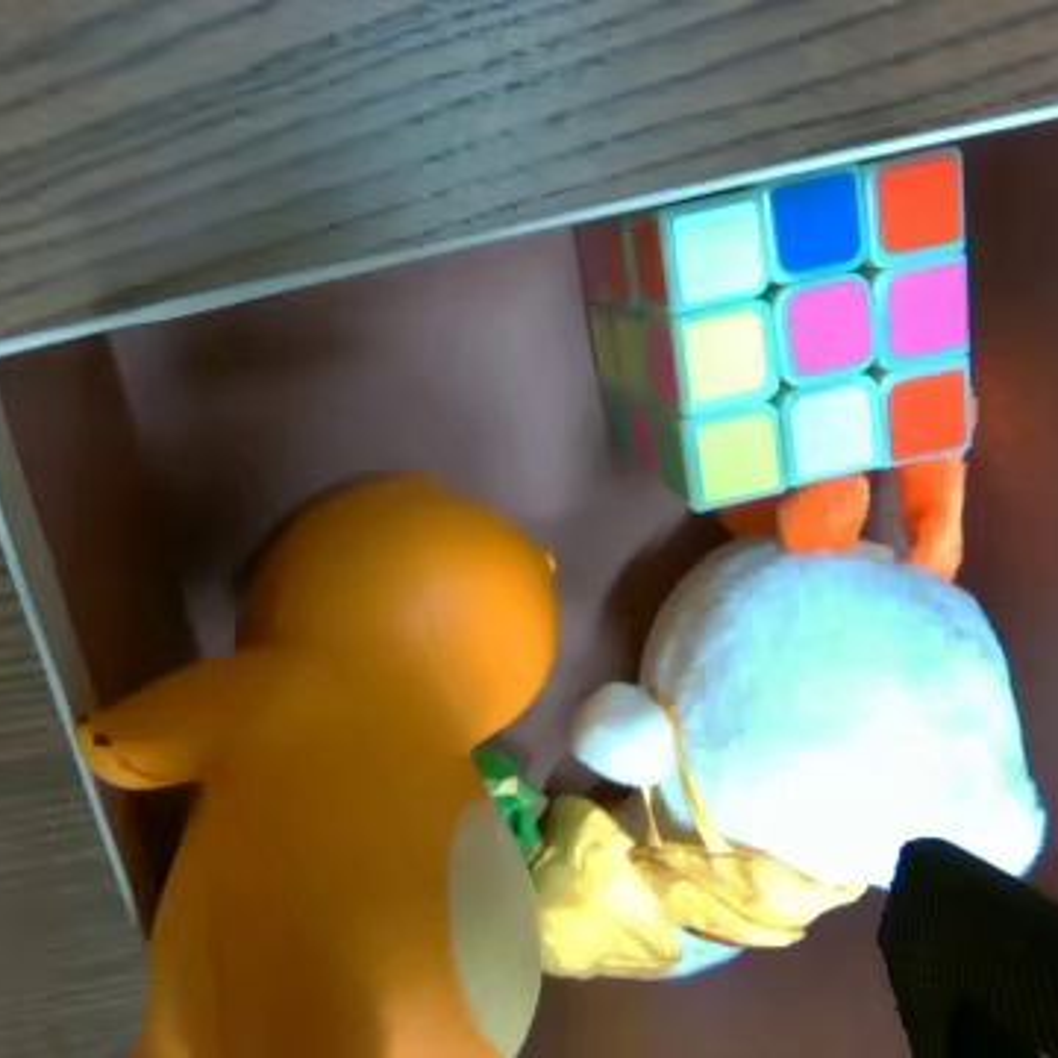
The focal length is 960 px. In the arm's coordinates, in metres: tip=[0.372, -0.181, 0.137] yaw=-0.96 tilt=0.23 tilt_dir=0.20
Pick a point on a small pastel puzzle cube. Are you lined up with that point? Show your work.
Small pastel puzzle cube: pixel (780, 295)
Where the gripper would land: (383, 611)
Offset right in the image ≈ 0.072 m
Offset up in the image ≈ 0.056 m
Image right, in the arm's axes = (cos(yaw), sin(yaw)) = (cos(-0.96), sin(-0.96)) = (0.574, -0.819)
Image up, in the arm's axes = (-sin(yaw), cos(yaw)) = (0.819, 0.574)
Move = offset right × image right + offset up × image up = 0.072 × (0.574, -0.819) + 0.056 × (0.819, 0.574) = (0.087, -0.027) m
Target = tip + move = (0.372, -0.181) + (0.087, -0.027) = (0.459, -0.208) m
Length of the move = √(0.087² + (-0.027)²) = 0.091 m
Lined up (within 0.02 m)? 0.091 ≥ 0.02, so no
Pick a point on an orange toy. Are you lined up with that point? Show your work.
Orange toy: pixel (348, 941)
Where the gripper would land: (383, 611)
Offset right in the image ≈ -0.008 m
Offset up in the image ≈ -0.027 m
Image right, in the arm's axes = (cos(yaw), sin(yaw)) = (cos(-0.96), sin(-0.96)) = (0.574, -0.819)
Image up, in the arm's axes = (-sin(yaw), cos(yaw)) = (0.819, 0.574)
Move = offset right × image right + offset up × image up = -0.008 × (0.574, -0.819) + (-0.027) × (0.819, 0.574) = (-0.027, -0.009) m
Target = tip + move = (0.372, -0.181) + (-0.027, -0.009) = (0.345, -0.190) m
Length of the move = √((-0.027)² + (-0.009)²) = 0.028 m
Lined up (within 0.02 m)? 0.028 ≥ 0.02, so no
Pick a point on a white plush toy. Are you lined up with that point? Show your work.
White plush toy: pixel (824, 659)
Where the gripper would land: (383, 611)
Offset right in the image ≈ 0.084 m
Offset up in the image ≈ -0.012 m
Image right, in the arm's axes = (cos(yaw), sin(yaw)) = (cos(-0.96), sin(-0.96)) = (0.574, -0.819)
Image up, in the arm's axes = (-sin(yaw), cos(yaw)) = (0.819, 0.574)
Move = offset right × image right + offset up × image up = 0.084 × (0.574, -0.819) + (-0.012) × (0.819, 0.574) = (0.038, -0.076) m
Target = tip + move = (0.372, -0.181) + (0.038, -0.076) = (0.410, -0.257) m
Length of the move = √(0.038² + (-0.076)²) = 0.085 m
Lined up (within 0.02 m)? 0.085 ≥ 0.02, so no
